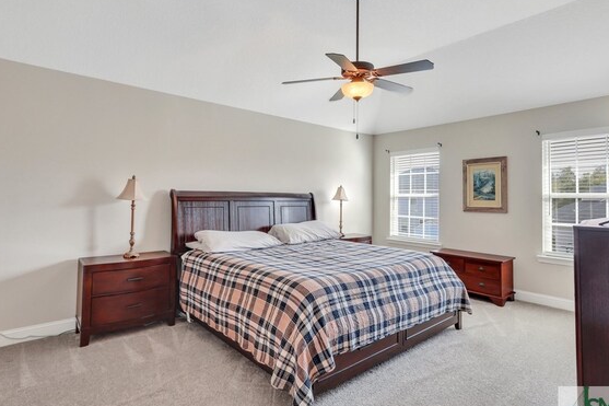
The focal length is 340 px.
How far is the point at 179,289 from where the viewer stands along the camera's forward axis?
371 cm

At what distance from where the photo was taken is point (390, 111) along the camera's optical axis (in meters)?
5.21

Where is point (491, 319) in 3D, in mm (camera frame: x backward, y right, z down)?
(-3614, 2059, 1273)

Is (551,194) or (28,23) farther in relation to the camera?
(551,194)

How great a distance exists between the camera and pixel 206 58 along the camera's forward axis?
3559mm

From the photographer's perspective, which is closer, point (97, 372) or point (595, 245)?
point (595, 245)

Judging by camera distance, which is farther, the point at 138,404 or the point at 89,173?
the point at 89,173

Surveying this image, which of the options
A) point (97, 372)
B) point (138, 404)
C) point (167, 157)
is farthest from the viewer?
point (167, 157)

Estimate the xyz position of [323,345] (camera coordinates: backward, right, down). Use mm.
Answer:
(-2108, 120, 888)

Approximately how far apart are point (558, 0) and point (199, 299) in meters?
4.06

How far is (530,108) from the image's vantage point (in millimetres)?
4185

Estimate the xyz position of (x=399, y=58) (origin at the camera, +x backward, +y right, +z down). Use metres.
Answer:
(-3.75, 1.08, -1.64)

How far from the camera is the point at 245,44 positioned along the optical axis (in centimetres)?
341

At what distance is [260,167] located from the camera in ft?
15.7

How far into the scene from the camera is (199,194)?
4.15 meters

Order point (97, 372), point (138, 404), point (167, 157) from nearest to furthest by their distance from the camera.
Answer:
point (138, 404) → point (97, 372) → point (167, 157)

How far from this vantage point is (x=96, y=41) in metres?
3.12

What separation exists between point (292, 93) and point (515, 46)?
8.44 feet

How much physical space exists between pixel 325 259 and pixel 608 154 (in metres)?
3.43

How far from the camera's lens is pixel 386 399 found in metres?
2.20

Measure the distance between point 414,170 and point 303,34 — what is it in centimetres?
321

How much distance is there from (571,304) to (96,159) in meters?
5.49

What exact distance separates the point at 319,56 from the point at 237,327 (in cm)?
285
